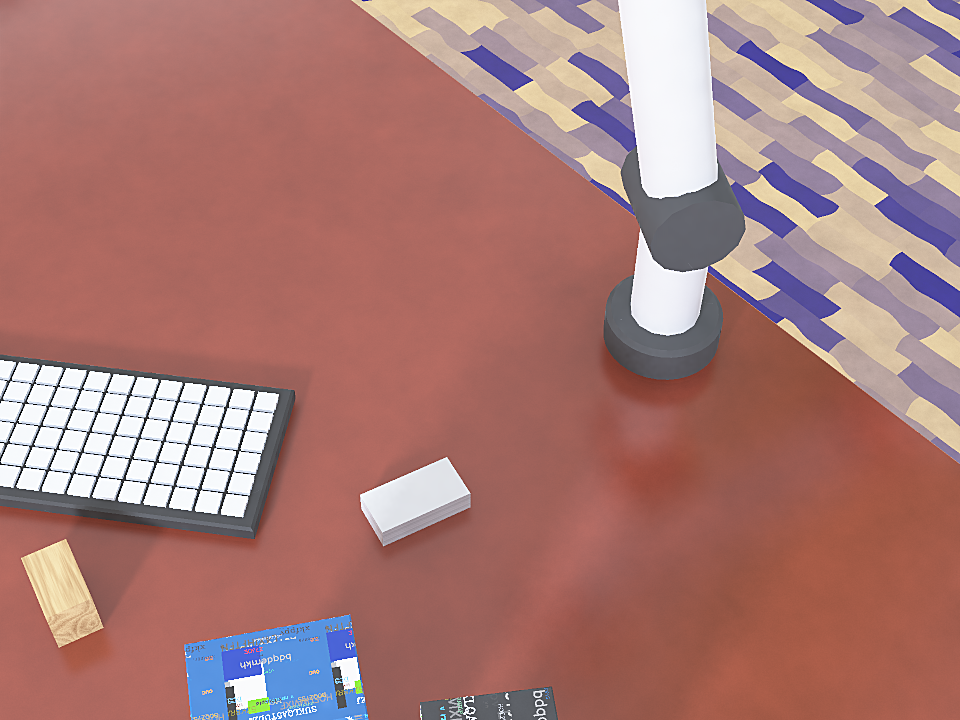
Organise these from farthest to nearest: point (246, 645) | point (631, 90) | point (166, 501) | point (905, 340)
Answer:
point (905, 340), point (166, 501), point (631, 90), point (246, 645)

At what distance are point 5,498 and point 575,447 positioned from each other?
419mm

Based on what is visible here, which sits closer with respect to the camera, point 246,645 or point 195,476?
point 246,645

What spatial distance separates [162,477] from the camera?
3.476 ft

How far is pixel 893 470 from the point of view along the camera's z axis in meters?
1.09

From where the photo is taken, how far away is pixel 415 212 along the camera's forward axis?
49.56 inches

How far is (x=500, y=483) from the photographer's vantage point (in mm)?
1079

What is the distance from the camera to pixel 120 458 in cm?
107.0

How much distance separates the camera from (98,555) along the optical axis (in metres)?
1.04

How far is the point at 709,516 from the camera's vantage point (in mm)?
1061

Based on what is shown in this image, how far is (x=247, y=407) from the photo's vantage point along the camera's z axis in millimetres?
1101

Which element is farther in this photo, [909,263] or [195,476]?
[909,263]

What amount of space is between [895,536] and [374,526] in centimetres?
37.6

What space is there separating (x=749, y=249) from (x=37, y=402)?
5.236 feet

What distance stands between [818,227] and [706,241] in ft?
5.05

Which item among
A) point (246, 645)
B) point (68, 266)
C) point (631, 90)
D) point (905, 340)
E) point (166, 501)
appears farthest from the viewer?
point (905, 340)

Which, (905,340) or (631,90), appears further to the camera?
(905,340)

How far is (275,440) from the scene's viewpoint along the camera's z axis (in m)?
1.08

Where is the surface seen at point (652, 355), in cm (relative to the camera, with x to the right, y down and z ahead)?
(13.2, -0.3, 111.8)

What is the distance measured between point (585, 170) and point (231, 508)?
1.65 meters

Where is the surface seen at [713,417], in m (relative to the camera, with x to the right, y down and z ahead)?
(0.180, 0.044, 1.119)

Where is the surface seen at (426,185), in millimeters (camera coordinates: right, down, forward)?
(-47, -154, 1280)

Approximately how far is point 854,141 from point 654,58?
1837 mm
